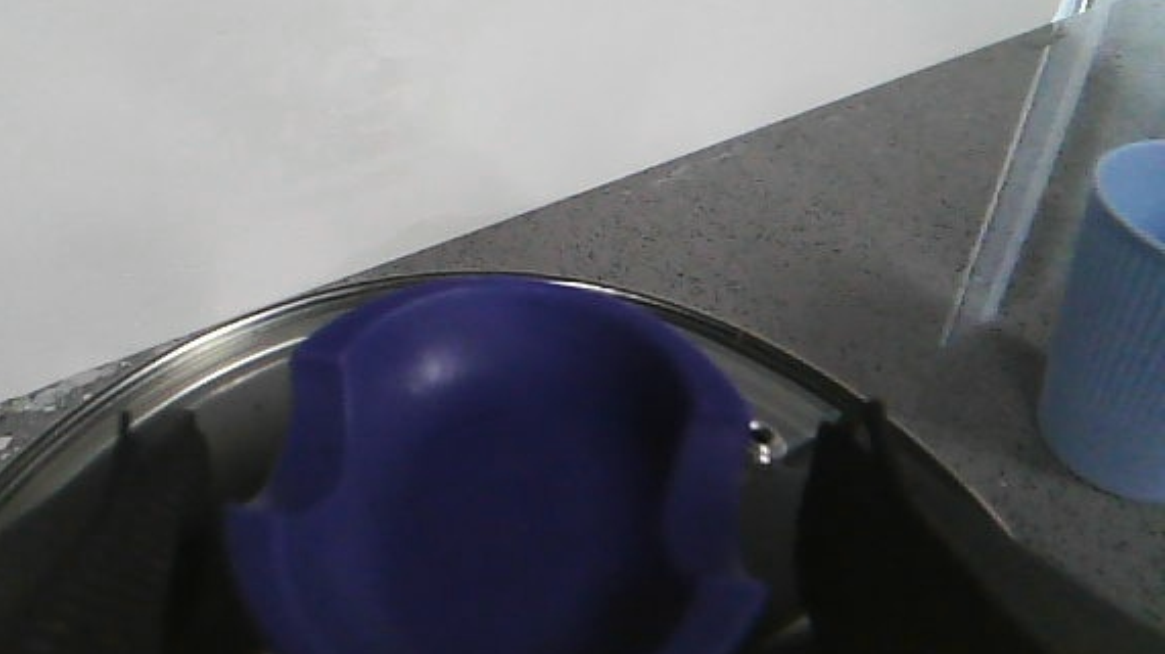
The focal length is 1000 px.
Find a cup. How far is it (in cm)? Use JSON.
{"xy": [1104, 389], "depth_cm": 33.4}
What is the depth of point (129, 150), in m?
0.35
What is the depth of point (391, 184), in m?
0.42
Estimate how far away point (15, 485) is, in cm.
16.9
